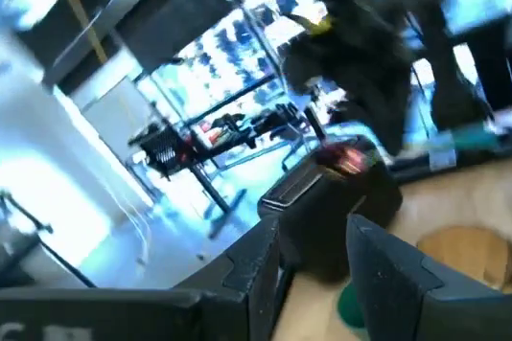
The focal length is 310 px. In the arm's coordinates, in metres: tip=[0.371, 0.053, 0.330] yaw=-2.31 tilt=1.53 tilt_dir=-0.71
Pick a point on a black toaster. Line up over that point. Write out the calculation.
Black toaster: at (328, 207)
Where the gripper would land: below the picture
Offset right in the picture ≈ -0.046 m
Offset up in the picture ≈ 0.352 m
Picture right, in the arm's axes = (cos(yaw), sin(yaw)) = (cos(-2.31), sin(-2.31)) = (-0.674, -0.739)
Picture up, in the arm's axes = (-sin(yaw), cos(yaw)) = (0.739, -0.674)
Move = offset right * picture right + offset up * picture up = -0.046 * (-0.674, -0.739) + 0.352 * (0.739, -0.674) = (0.291, -0.203) m
New position = tip + move = (0.371, 0.053) + (0.291, -0.203) = (0.662, -0.150) m
Distance to move = sqrt(0.291^2 + (-0.203)^2) = 0.355 m
Lined up to begin with (within 0.02 m)? 0.355 >= 0.02, so no
